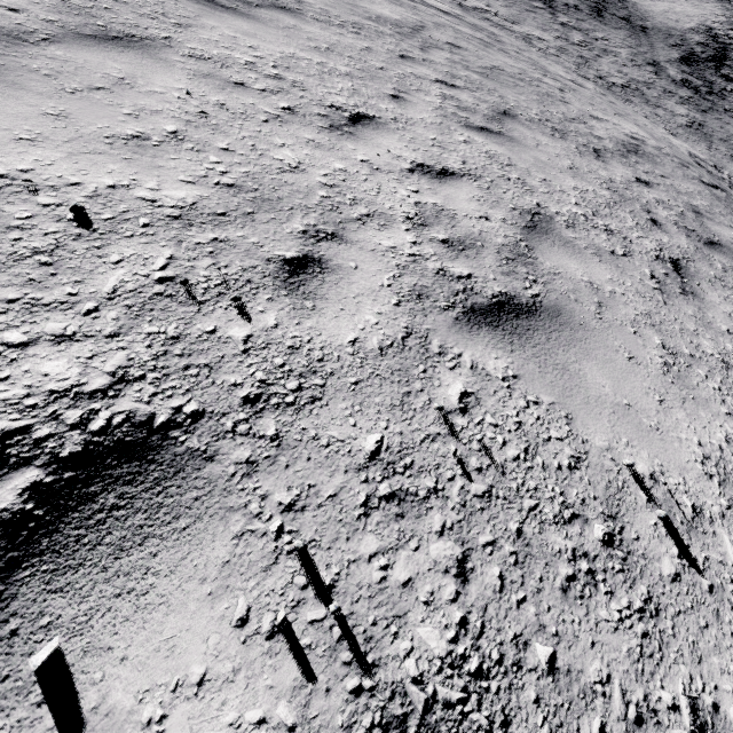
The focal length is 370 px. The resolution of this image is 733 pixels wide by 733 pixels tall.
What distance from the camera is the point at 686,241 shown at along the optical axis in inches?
210

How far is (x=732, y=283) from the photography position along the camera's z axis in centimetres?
494

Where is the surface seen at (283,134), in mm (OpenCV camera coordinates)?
(-693, -1937, 3061)

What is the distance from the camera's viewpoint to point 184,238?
6.08 ft

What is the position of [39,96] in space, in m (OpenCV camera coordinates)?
(-2.02, -1.66, 2.26)

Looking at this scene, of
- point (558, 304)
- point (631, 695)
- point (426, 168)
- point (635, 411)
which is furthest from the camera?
point (426, 168)

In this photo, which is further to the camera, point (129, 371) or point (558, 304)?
point (558, 304)

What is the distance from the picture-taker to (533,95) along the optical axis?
8.50 metres

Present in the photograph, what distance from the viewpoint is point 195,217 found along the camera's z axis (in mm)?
1998

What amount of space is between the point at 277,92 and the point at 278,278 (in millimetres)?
2850

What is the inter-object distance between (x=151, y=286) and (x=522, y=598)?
6.26 feet

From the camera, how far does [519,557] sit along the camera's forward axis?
1.39 m

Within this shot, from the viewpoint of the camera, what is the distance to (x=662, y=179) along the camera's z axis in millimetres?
7777

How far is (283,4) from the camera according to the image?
6.23 m

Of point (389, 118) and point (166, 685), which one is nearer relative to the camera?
point (166, 685)

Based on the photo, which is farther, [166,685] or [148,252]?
[148,252]

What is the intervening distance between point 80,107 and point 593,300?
3971 millimetres

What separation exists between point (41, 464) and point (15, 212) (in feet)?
4.13

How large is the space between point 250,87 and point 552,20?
4049 cm

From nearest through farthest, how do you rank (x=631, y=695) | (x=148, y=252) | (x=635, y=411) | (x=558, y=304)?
(x=631, y=695)
(x=148, y=252)
(x=635, y=411)
(x=558, y=304)

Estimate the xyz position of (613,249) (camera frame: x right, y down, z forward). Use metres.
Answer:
(2.70, -1.28, 4.01)

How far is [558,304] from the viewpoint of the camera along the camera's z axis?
9.24 ft

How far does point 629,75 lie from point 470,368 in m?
40.5
